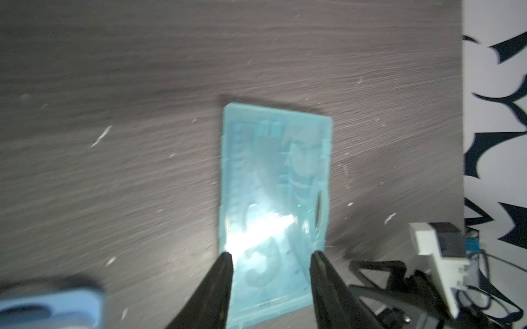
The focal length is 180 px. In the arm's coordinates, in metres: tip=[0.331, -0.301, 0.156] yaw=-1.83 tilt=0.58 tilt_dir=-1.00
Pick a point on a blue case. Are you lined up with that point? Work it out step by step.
Blue case: at (275, 143)
Where the gripper would land: (219, 199)
Error right in the image ~ 0.073 m
Error up in the image ~ 0.063 m
Image right, in the arm's axes = (cos(yaw), sin(yaw)) = (cos(-1.83), sin(-1.83)) = (-0.256, -0.967)
Image up, in the arm's axes = (-sin(yaw), cos(yaw)) = (0.967, -0.256)
Move = error right * image right + error up * image up = 0.073 * (-0.256, -0.967) + 0.063 * (0.967, -0.256) = (0.042, -0.087) m
Target = tip + move = (0.331, -0.301) + (0.042, -0.087) = (0.373, -0.388) m
Distance to move = sqrt(0.042**2 + (-0.087)**2) = 0.097 m
Lined up (within 0.02 m)? 0.097 >= 0.02, so no
